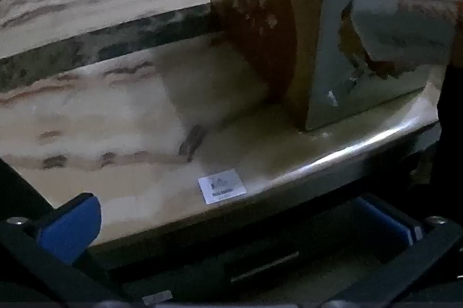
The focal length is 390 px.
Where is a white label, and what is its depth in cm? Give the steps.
Position in the image: (223, 186)
Edges: (202, 191), (241, 180)
Size in pixels = √((241 - 202)² + (191 - 180)²) = 41 px
True size ≈ 4.4 cm
Distance = focal length × true size / size in pixels = 390 × 4.4 / 41 = 41.9 cm
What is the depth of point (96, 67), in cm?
58.5
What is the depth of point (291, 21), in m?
0.409
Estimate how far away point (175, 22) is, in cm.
67.2
